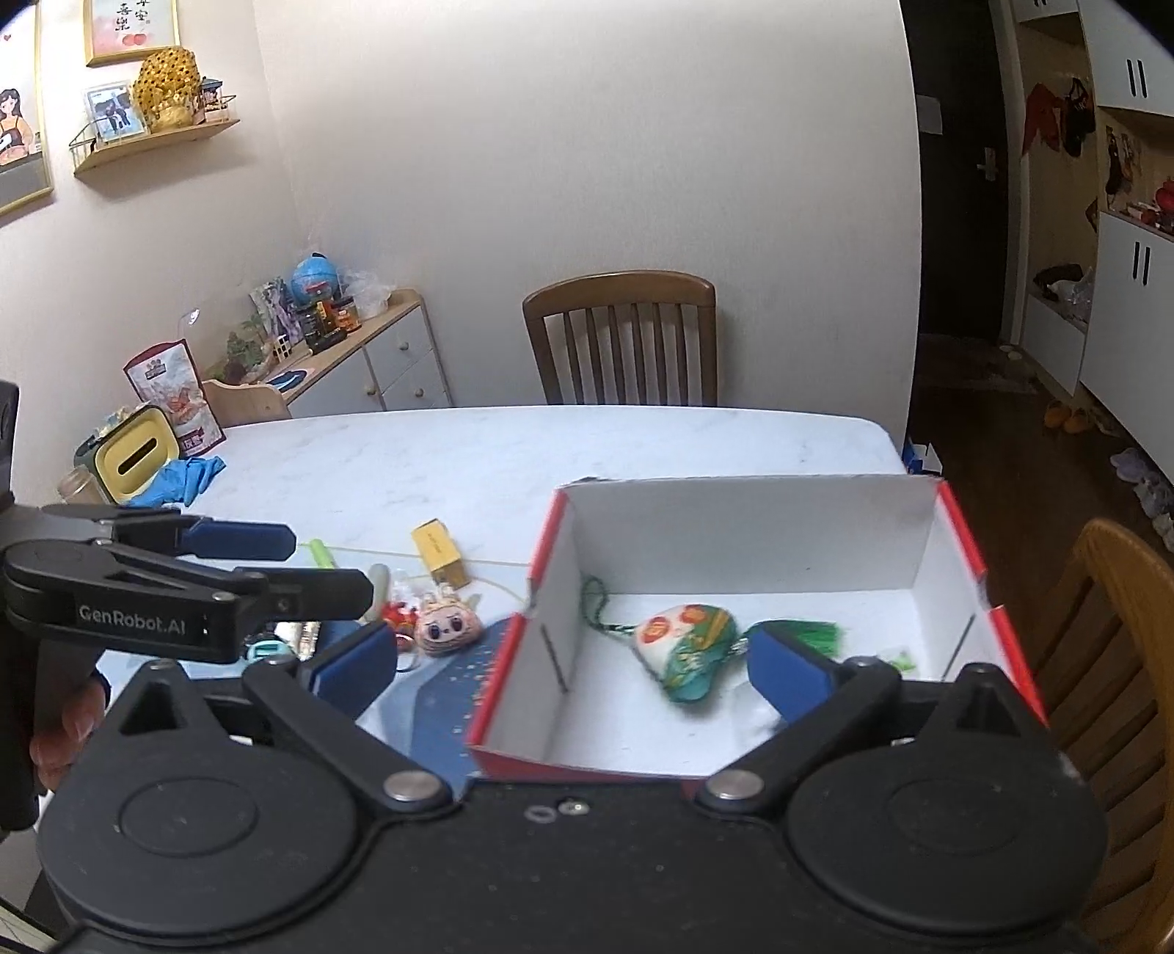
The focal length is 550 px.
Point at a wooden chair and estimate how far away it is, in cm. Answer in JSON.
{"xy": [624, 338], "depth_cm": 129.5}
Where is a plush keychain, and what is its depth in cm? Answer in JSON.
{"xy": [446, 624], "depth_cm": 41.4}
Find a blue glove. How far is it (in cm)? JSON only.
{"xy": [188, 478], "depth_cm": 74.0}
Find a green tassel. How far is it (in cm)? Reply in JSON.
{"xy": [687, 650], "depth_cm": 33.6}
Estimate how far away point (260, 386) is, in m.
0.910
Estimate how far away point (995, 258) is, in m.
2.020
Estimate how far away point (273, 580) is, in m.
0.165
